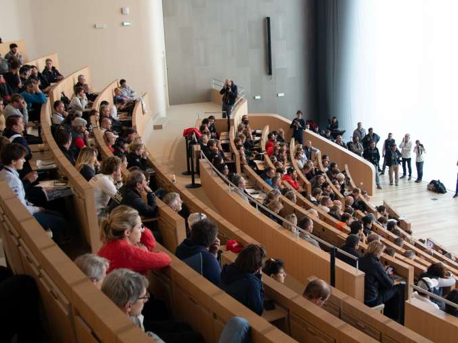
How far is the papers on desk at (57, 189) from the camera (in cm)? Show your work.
Edge pixels: (37, 185), (69, 185)
Physical size ≈ 26.4 cm
Size in pixels = 69 − 37 = 32 px
Focal length ≈ 560 px
Depth = focal length × physical size ÷ size in pixels = 560 × 26.4 ÷ 32 = 462.0 cm
